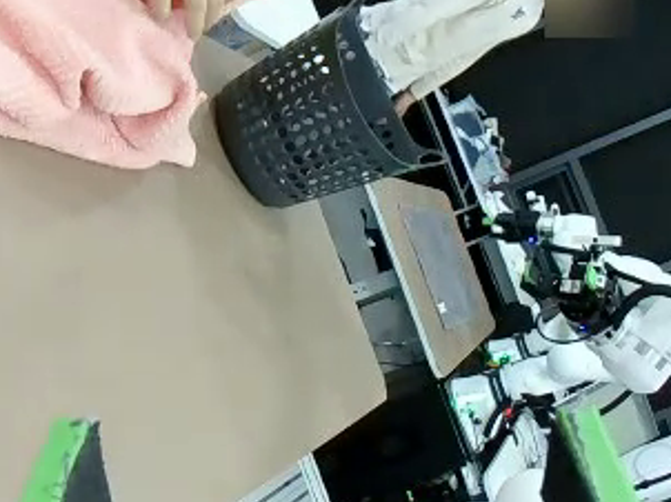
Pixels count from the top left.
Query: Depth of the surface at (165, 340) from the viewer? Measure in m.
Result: It's about 0.74 meters away.
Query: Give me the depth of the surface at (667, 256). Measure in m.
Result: Looks like 4.72 meters.
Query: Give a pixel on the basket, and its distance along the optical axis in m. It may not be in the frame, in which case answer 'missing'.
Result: (301, 107), 0.99 meters
